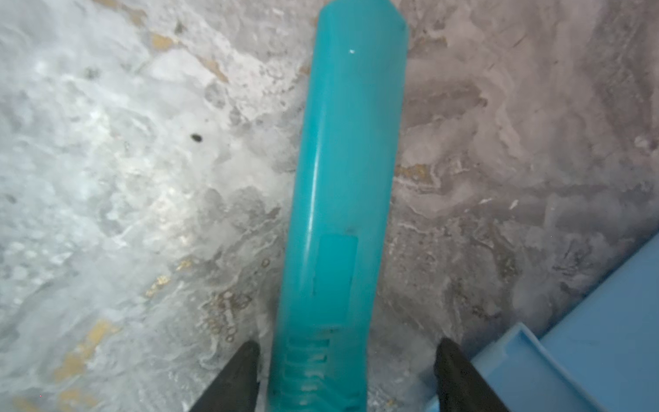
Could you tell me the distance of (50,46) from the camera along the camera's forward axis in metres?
0.067

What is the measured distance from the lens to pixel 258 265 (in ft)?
0.300

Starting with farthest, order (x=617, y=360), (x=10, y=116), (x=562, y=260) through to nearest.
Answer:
(x=562, y=260), (x=617, y=360), (x=10, y=116)

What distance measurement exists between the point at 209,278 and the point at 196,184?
1.07 inches

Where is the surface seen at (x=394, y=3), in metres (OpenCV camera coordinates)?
(0.018, -0.051, 0.076)

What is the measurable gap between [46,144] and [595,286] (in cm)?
19.3

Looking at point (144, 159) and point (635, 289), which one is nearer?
point (144, 159)

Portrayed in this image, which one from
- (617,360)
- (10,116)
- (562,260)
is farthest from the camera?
(562,260)

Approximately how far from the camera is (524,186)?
10.0 cm

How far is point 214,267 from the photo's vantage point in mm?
89

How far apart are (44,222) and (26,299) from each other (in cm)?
2.2

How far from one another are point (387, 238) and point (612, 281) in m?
0.093

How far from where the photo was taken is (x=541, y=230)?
0.107 meters

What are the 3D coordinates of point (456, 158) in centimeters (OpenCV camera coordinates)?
(4.1, -1.5, 9.2)

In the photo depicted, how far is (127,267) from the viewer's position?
0.279 feet

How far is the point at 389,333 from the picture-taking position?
10.9cm

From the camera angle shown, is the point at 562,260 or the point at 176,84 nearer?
the point at 176,84

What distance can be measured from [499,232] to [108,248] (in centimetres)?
12.3

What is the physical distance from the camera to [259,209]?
0.283ft

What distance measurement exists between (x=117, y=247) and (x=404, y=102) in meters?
0.089

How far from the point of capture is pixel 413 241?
0.325 feet

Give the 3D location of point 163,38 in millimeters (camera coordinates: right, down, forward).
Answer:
(-39, -38, 70)

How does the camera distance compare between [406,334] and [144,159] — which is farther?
[406,334]
